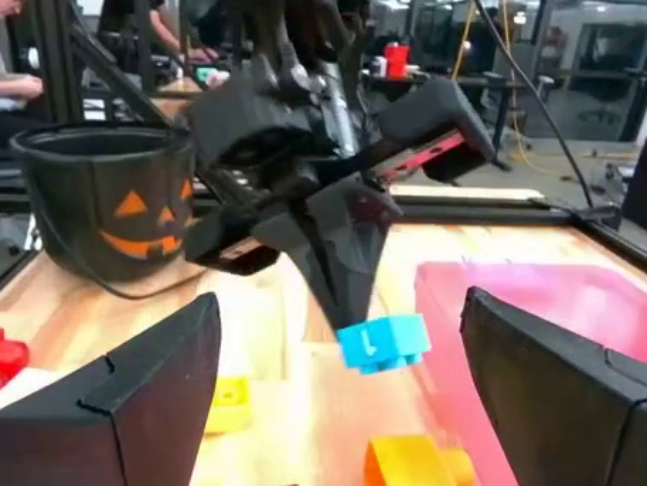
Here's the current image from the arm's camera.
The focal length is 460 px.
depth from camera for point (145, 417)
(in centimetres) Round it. 7 cm
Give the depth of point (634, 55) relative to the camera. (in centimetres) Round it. 482 cm
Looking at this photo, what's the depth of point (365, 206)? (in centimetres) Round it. 24 cm
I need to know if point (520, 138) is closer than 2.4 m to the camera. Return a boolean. false
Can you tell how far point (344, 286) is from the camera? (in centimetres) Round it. 23 cm
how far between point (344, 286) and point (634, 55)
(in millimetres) 5953 mm
